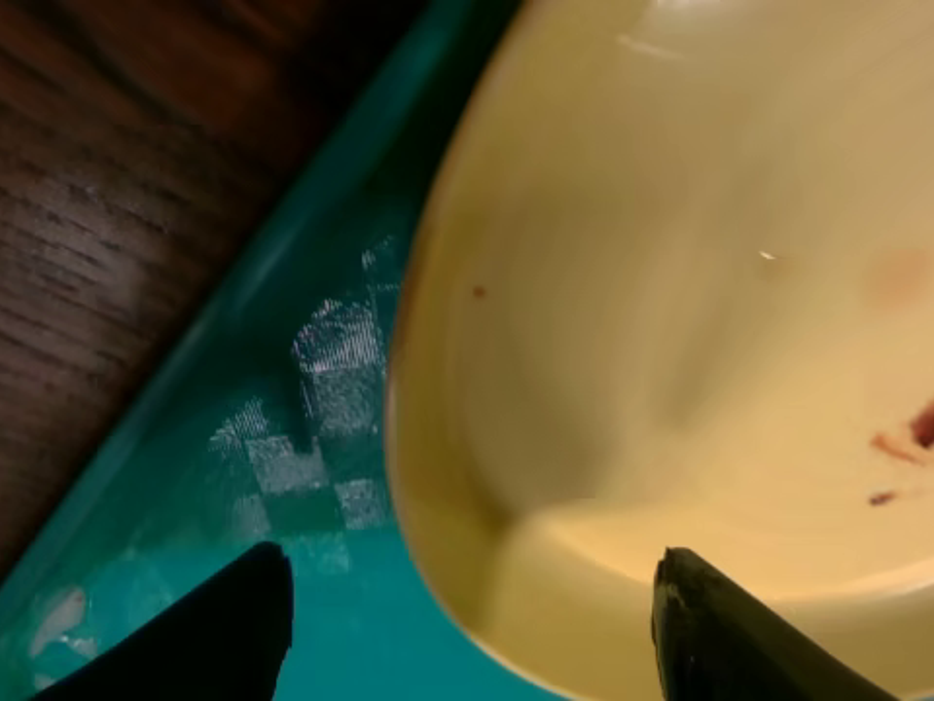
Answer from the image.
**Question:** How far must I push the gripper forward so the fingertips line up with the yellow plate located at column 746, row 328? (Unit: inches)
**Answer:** 0.8

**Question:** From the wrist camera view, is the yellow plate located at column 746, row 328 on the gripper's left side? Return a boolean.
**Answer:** false

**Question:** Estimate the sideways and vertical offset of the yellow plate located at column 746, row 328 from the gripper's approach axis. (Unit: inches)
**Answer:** right: 1.7 / up: 1.3

